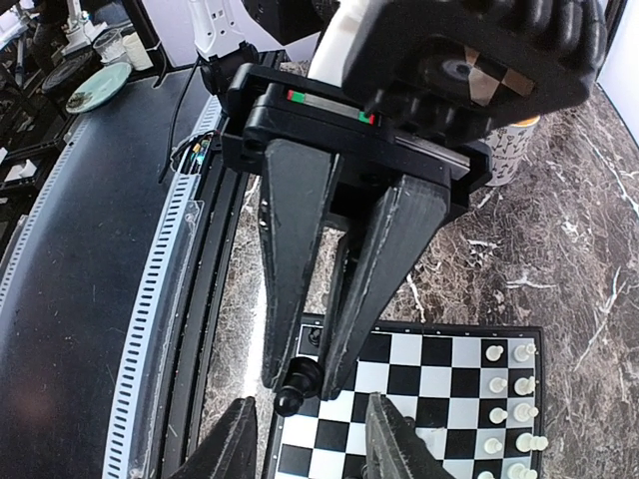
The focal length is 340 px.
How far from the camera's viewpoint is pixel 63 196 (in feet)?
1.782

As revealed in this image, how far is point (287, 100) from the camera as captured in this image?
0.102 meters

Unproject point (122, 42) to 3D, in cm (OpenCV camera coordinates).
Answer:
(-50.6, -53.2, 71.9)

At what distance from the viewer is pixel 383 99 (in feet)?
0.228

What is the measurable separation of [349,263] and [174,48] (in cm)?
75.5

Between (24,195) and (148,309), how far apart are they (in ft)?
1.727

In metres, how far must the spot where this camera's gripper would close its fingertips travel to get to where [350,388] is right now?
0.244

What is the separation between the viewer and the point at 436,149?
11.5 cm

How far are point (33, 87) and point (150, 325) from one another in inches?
128.22

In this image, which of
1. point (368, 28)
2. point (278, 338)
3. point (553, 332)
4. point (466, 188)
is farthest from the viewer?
point (553, 332)

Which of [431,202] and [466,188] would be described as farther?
[466,188]

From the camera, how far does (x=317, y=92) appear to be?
10.6 cm

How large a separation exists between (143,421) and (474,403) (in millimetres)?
366

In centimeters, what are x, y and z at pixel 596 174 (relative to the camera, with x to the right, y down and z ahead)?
(45.5, -10.5, 40.6)

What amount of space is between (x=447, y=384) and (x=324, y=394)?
252 millimetres

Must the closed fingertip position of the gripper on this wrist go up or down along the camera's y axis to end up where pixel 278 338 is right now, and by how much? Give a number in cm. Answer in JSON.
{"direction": "up", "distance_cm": 2.2}

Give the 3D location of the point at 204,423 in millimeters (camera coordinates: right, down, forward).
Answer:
(-117, 202, 328)

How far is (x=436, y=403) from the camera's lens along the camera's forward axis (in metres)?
0.294

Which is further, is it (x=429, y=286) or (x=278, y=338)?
(x=429, y=286)

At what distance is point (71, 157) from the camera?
23.67 inches

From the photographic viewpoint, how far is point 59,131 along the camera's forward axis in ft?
2.211

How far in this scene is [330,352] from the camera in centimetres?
10.8

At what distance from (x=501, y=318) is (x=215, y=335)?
32.9 cm

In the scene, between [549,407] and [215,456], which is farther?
[549,407]

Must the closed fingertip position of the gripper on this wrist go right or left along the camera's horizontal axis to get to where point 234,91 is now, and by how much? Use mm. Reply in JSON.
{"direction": "left", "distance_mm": 25}

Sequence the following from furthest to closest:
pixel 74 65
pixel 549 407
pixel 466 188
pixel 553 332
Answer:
1. pixel 74 65
2. pixel 553 332
3. pixel 549 407
4. pixel 466 188

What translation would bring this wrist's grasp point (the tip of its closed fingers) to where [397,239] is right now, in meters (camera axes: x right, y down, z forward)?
(0.026, -0.052, 0.008)
